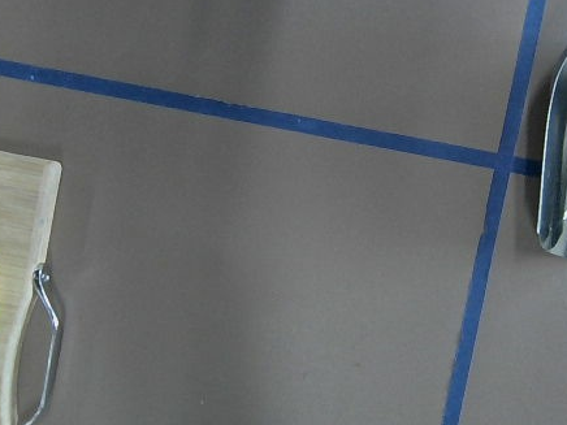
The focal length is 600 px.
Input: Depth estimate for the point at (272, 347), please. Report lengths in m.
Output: The camera is 0.373m from the point at (272, 347).
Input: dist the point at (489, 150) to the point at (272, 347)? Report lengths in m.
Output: About 0.178m apart.
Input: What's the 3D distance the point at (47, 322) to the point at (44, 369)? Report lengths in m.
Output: They're about 0.029m apart.
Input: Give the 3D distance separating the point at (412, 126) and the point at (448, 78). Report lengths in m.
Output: It's about 0.035m.
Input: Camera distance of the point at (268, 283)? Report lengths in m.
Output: Around 0.369m.
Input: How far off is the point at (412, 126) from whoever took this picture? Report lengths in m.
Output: Looks like 0.358m.
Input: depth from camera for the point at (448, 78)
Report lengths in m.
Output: 0.354m or so.
